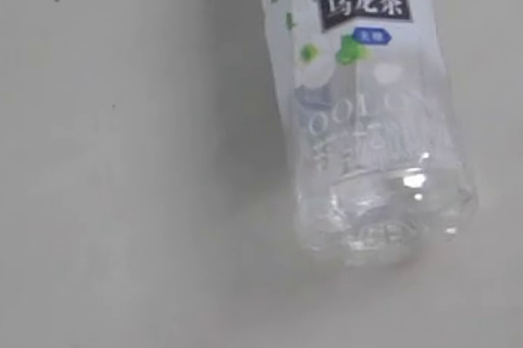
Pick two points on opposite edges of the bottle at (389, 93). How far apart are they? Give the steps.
Actual size ≈ 6.0 cm
Edge pixels: (280, 112), (449, 84)
Size in the image = √((449 - 280)² + (112 - 84)²) = 171 px
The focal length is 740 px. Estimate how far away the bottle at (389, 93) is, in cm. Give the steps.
Depth = focal length · actual size / size in the image = 740 · 6.0 / 171 = 26.0 cm
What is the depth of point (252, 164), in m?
0.32
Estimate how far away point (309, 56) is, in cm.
25.1
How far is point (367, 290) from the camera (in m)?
0.29
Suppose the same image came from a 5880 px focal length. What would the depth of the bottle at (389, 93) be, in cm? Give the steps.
Depth = focal length · actual size / size in the image = 5880 · 6.0 / 171 = 206.3 cm
